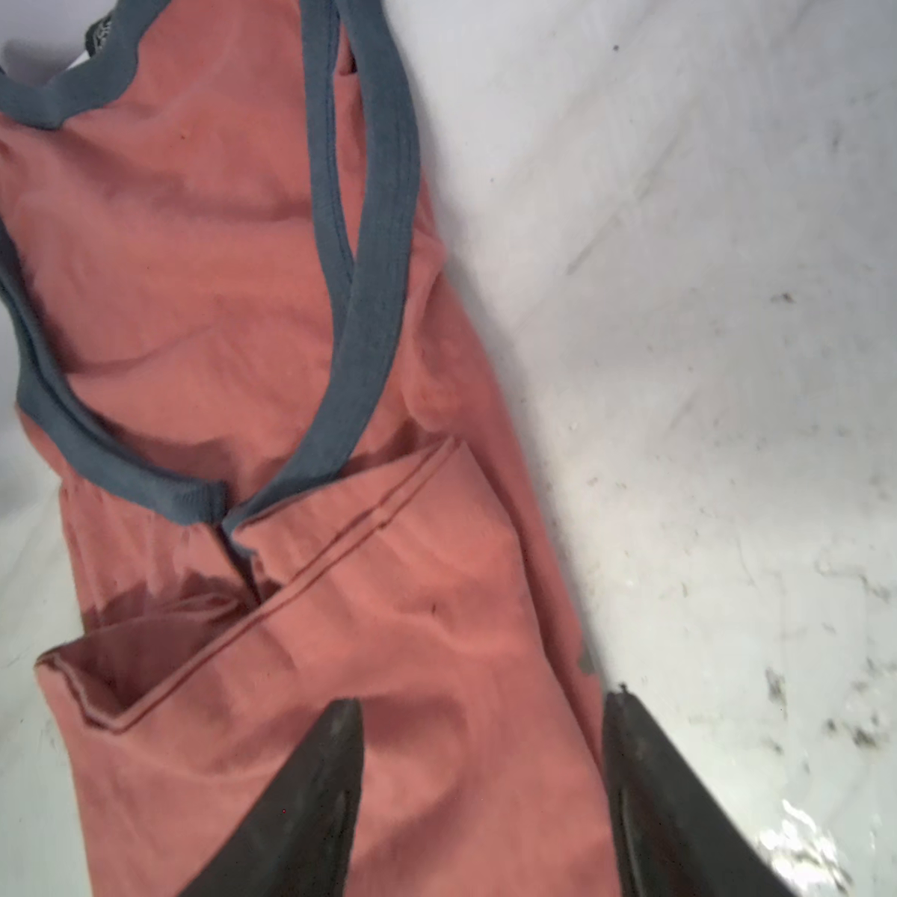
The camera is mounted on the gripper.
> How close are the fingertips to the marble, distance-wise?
4.5 inches
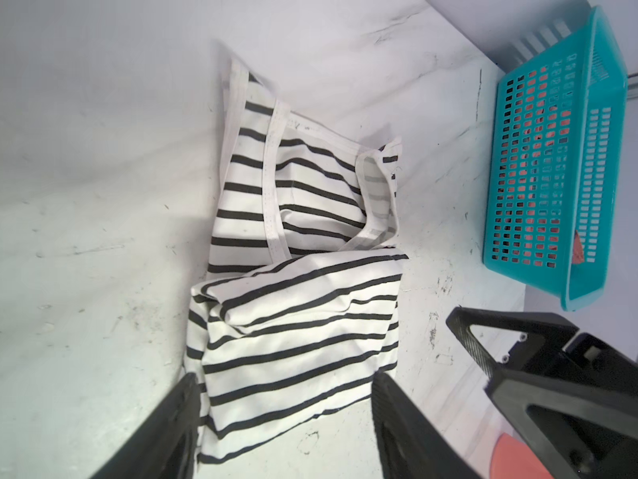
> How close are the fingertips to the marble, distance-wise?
6.8 inches
